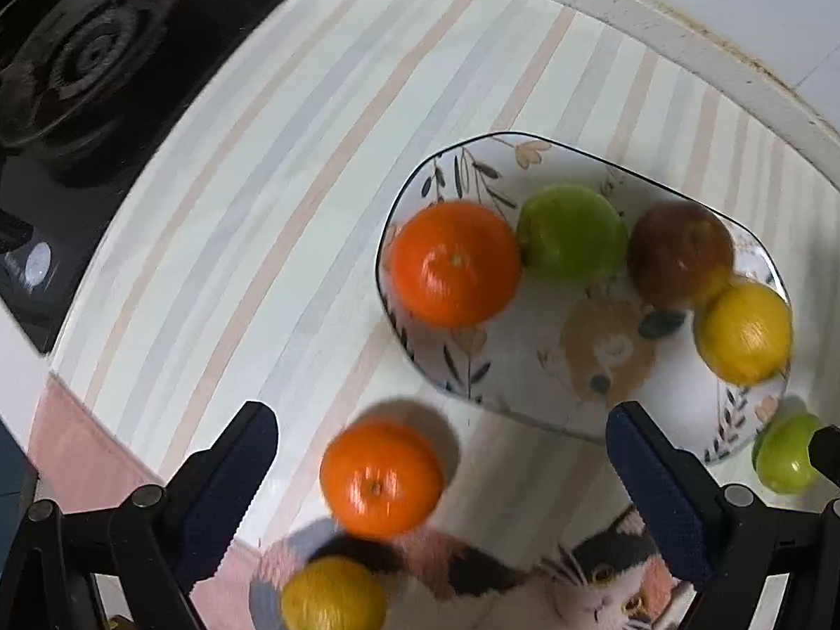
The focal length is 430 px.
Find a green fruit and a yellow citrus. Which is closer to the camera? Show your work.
Green fruit: pixel (571, 234), depth ≈ 20.4 cm
Yellow citrus: pixel (332, 605), depth ≈ 16.4 cm
Depths: 16.4 < 20.4
Answer: yellow citrus
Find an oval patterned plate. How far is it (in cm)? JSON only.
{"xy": [563, 355], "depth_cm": 23.6}
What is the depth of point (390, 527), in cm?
18.2
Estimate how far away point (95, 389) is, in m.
0.23
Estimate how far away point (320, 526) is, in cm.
21.8
